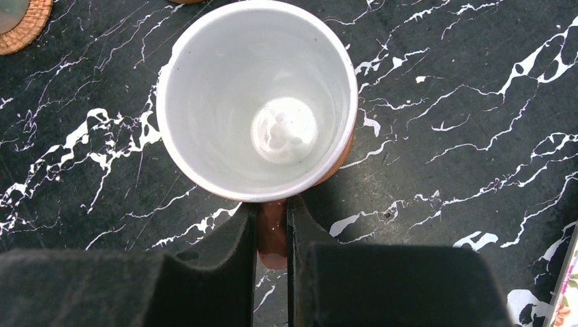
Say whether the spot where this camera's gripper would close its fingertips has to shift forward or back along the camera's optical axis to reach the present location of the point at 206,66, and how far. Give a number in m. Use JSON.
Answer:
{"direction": "back", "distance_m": 0.020}

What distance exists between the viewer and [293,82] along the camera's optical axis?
5.83 inches

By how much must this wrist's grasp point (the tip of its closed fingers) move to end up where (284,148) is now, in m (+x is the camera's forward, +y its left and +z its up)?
(0.008, -0.005, 0.027)

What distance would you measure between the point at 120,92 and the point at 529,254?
13.22 inches

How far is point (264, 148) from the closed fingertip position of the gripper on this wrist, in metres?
0.029

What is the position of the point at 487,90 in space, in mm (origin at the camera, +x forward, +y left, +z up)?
(207, -140, 54)

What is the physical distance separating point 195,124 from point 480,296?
12.3 cm

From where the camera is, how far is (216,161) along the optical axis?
0.133 m

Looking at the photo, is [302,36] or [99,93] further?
[99,93]

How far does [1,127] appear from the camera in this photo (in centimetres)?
27.0

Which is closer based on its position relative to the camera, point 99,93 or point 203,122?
point 203,122

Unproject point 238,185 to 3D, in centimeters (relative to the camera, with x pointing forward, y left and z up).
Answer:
(12.3, 2.1, -0.8)

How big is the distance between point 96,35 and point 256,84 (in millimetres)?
203

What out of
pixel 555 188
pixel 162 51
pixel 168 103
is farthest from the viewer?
pixel 162 51

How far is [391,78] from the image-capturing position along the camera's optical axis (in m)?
0.217

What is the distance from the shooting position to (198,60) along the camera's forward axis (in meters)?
0.126

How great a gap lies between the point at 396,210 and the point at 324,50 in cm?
13.8

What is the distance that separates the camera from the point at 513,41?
20.6 centimetres

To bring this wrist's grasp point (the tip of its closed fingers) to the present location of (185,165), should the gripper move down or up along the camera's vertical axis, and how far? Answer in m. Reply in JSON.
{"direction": "up", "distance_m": 0.018}

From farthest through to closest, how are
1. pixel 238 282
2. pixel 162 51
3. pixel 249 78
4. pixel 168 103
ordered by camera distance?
1. pixel 162 51
2. pixel 249 78
3. pixel 168 103
4. pixel 238 282

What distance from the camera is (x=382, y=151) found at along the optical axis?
21.6cm

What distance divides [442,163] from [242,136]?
0.474 feet

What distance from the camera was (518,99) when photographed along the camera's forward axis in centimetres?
20.3

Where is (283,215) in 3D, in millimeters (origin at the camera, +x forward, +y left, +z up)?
(132, 3, -22)

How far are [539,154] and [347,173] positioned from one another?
0.130 m

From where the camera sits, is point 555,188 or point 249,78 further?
point 555,188

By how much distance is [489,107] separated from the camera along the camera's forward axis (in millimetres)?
206
